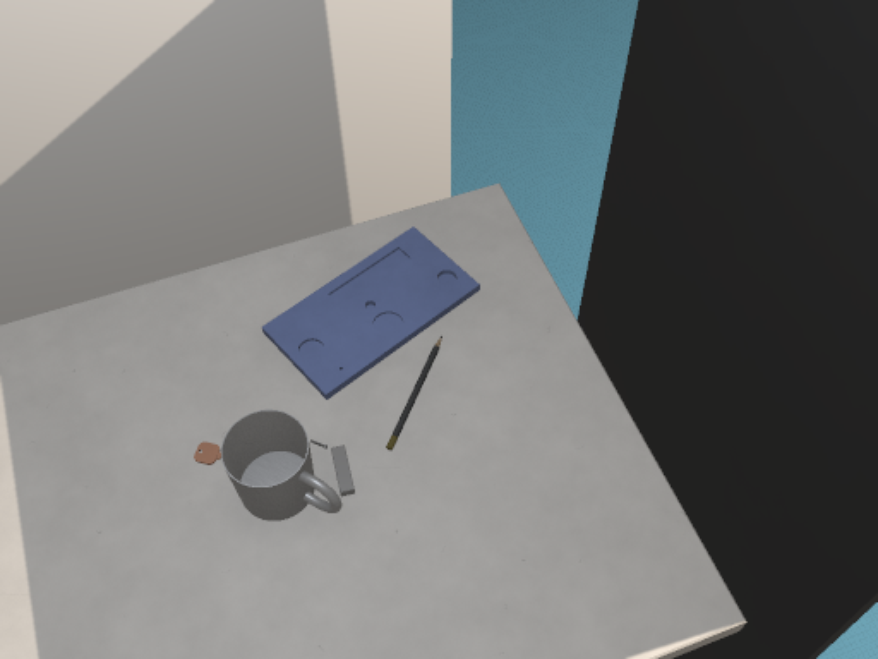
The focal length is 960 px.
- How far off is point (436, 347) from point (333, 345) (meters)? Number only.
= 0.111
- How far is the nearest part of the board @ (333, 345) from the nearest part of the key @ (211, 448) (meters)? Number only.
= 0.111
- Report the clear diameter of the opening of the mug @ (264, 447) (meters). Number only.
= 0.079
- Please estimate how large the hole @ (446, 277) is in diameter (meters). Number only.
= 0.023
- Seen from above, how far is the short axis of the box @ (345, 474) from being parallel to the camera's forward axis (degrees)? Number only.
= 76
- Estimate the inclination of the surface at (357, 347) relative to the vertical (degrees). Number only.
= 90
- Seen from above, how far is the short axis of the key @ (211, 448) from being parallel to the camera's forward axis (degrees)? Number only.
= 14
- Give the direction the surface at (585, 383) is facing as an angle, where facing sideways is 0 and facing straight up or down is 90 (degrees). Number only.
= 90
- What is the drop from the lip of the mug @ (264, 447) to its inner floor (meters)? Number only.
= 0.076
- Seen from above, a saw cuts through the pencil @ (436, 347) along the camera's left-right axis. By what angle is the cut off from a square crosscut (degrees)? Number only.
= 22
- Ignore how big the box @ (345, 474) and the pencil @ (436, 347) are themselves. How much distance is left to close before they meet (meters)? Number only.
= 0.040
